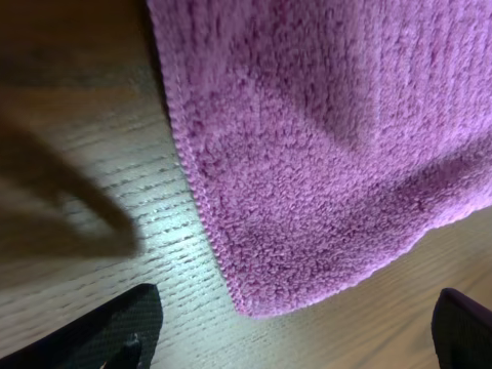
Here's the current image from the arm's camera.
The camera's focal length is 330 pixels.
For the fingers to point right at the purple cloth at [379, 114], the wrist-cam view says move up.
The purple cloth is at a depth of 11.6 centimeters.
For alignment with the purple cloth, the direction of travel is right.
